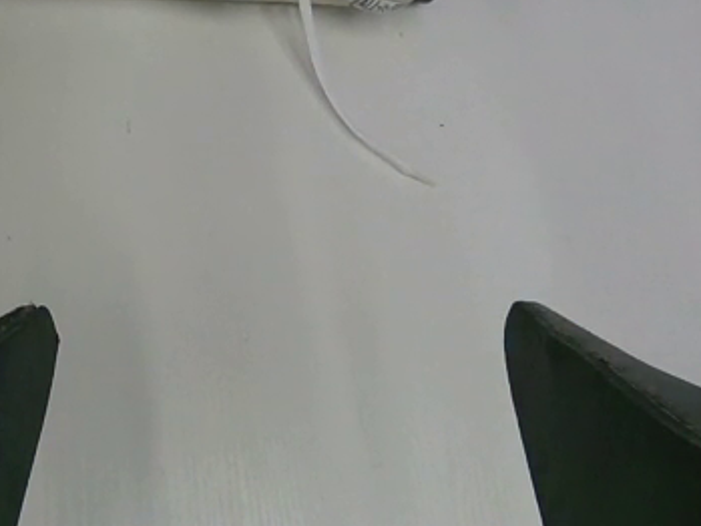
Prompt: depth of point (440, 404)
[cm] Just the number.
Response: 41.9

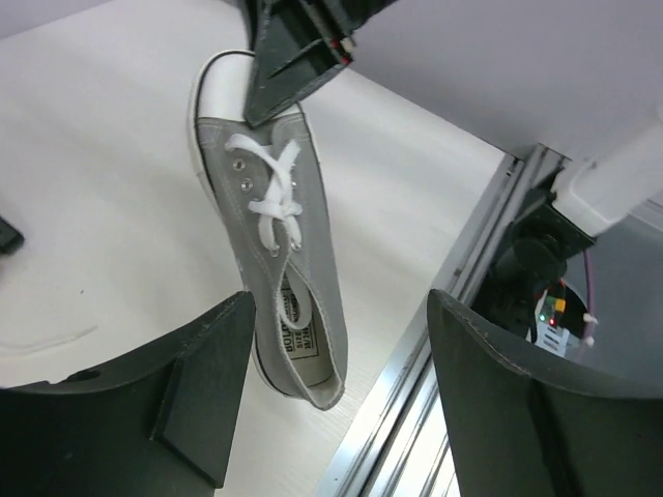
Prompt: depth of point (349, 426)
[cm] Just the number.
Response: 37.8

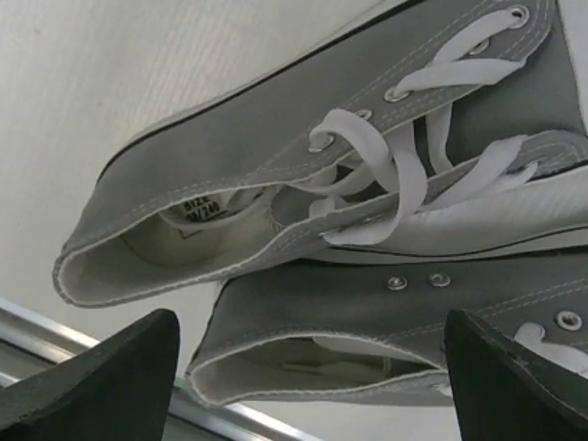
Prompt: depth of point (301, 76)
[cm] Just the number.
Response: 21.6

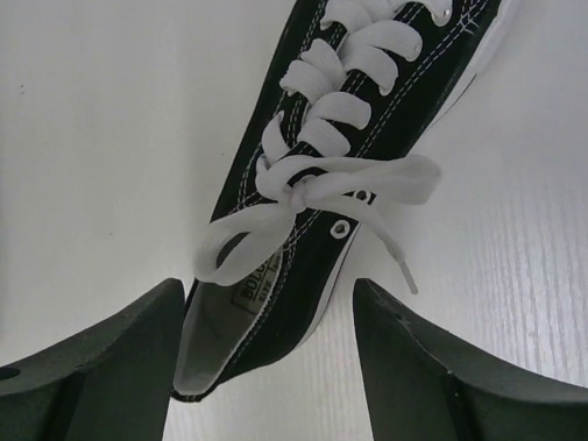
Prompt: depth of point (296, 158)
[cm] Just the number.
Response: 15.1

